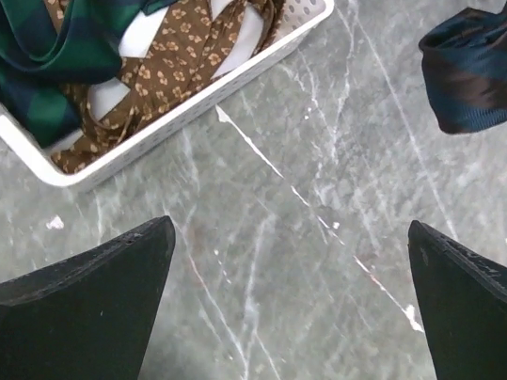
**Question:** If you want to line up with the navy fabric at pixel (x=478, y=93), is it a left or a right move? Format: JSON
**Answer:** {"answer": "right"}

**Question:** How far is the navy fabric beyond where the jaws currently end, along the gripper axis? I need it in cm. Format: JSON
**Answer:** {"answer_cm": 11.6}

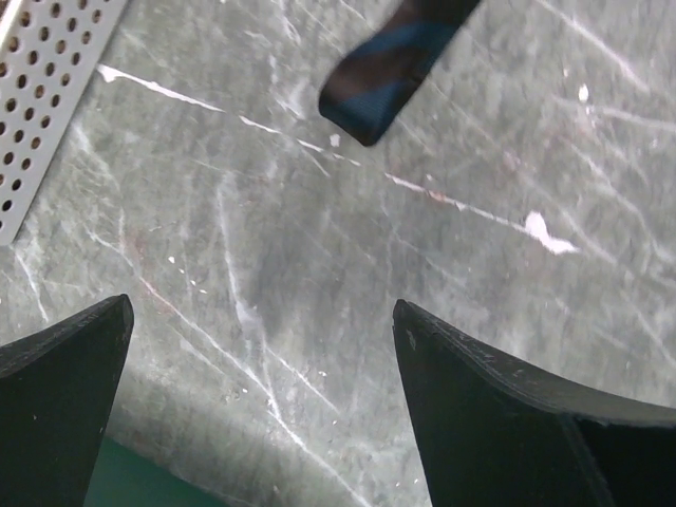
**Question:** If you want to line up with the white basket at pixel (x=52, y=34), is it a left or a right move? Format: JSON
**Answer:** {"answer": "left"}

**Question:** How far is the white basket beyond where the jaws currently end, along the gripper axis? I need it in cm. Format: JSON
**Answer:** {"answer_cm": 18.2}

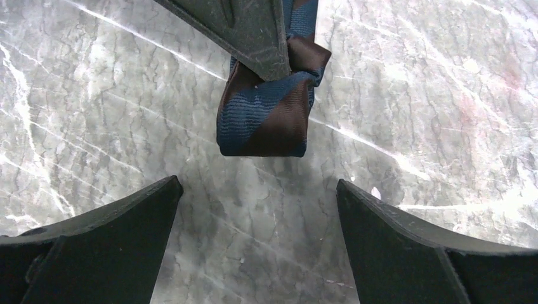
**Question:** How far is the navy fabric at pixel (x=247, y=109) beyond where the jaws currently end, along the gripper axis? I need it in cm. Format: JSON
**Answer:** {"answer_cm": 1.4}

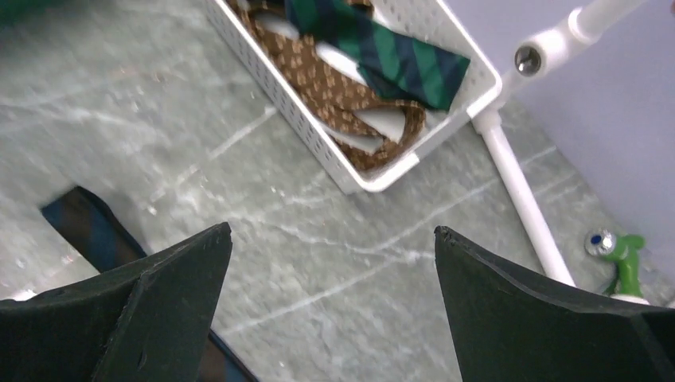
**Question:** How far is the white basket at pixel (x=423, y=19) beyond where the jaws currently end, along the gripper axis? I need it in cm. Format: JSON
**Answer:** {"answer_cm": 33.2}

